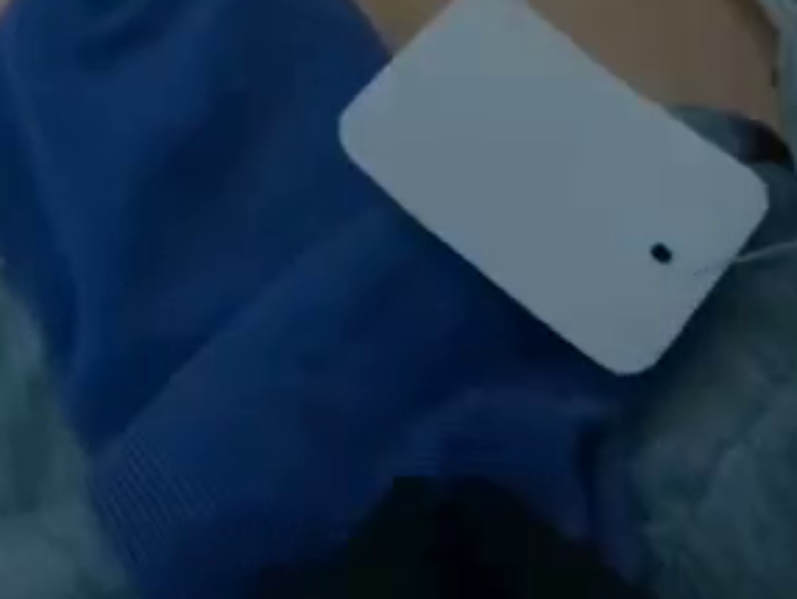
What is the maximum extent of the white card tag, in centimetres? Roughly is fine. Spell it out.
Five centimetres.
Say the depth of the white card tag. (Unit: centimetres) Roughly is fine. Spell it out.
Twelve centimetres.
